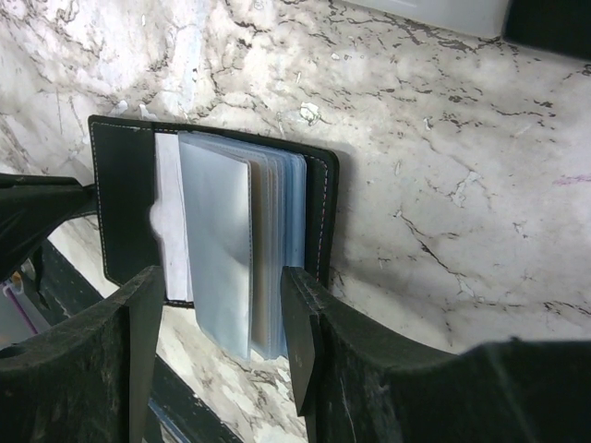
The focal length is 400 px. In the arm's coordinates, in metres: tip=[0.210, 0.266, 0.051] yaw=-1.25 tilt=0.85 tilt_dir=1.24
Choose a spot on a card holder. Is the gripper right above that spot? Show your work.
Card holder: at (122, 136)
Spot straight below the gripper: (247, 259)
Offset right in the image: about -0.095 m
Offset up in the image: about 0.037 m
Image right, in the arm's axes = (cos(yaw), sin(yaw)) = (cos(-1.25), sin(-1.25)) = (0.315, -0.949)
Image up, in the arm's axes = (-sin(yaw), cos(yaw)) = (0.949, 0.315)
Move = offset right * image right + offset up * image up = -0.095 * (0.315, -0.949) + 0.037 * (0.949, 0.315) = (0.005, 0.102) m
Goal = tip + move = (0.210, 0.266) + (0.005, 0.102) = (0.215, 0.368) m
Distance to move = sqrt(0.005^2 + 0.102^2) = 0.102 m
Lined up (within 0.02 m)? 0.102 >= 0.02, so no
